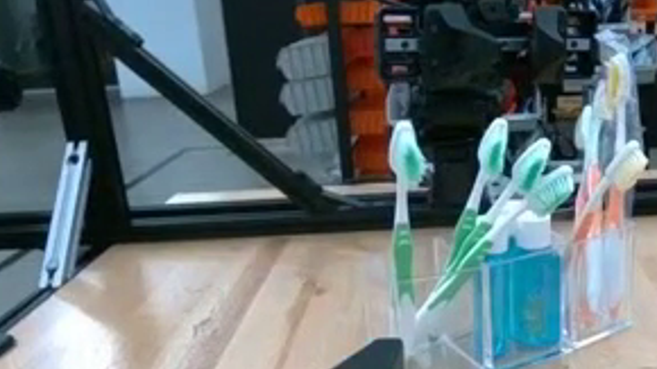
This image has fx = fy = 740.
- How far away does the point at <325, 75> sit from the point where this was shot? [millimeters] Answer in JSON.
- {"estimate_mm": 2825}
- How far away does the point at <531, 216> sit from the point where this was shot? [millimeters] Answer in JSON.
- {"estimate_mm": 418}
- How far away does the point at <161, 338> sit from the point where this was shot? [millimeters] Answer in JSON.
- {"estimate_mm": 560}
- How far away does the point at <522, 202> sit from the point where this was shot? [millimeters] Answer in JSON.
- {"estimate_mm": 409}
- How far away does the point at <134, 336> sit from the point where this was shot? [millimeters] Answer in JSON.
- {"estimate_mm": 570}
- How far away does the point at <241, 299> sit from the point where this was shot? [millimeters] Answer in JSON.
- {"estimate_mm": 612}
